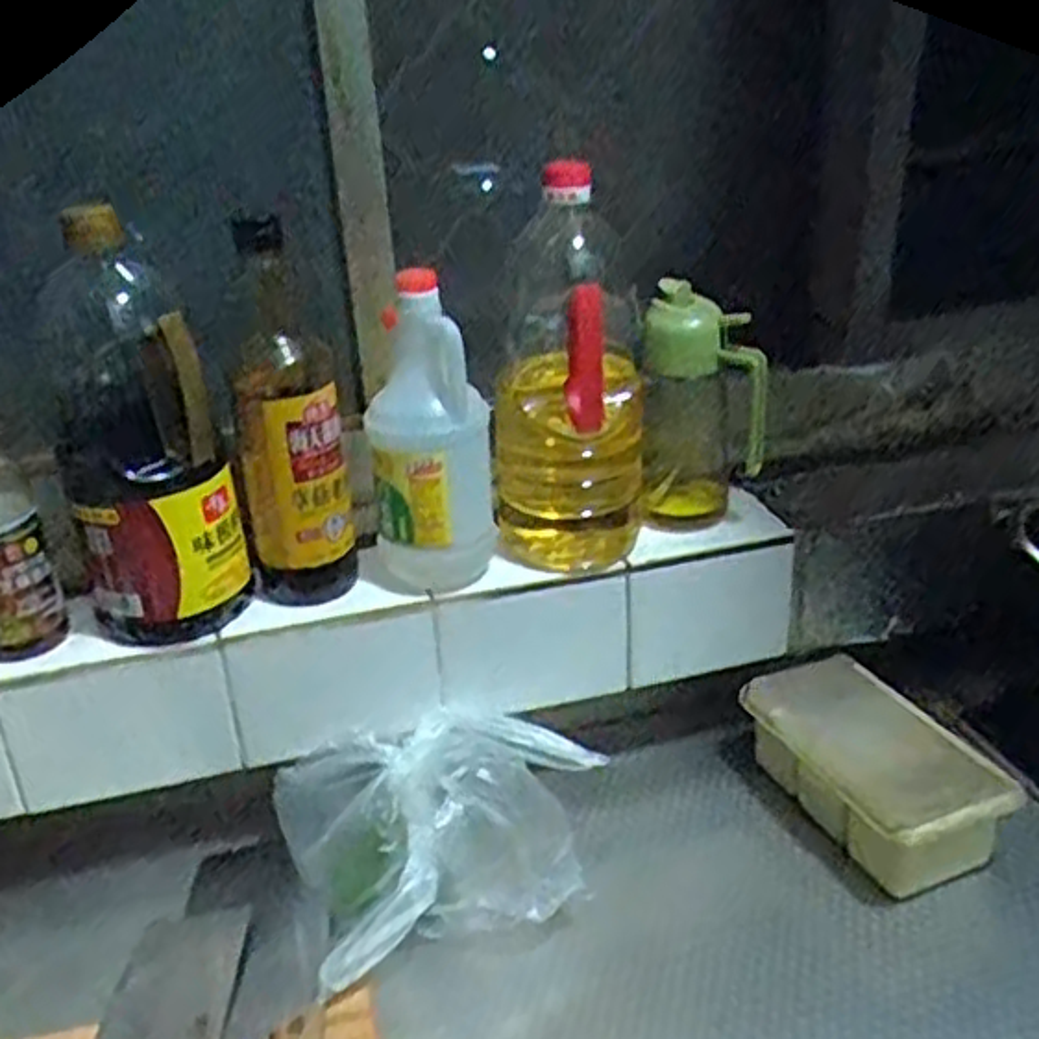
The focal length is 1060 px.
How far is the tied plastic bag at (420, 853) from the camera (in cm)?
75.5
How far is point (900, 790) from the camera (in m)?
0.767
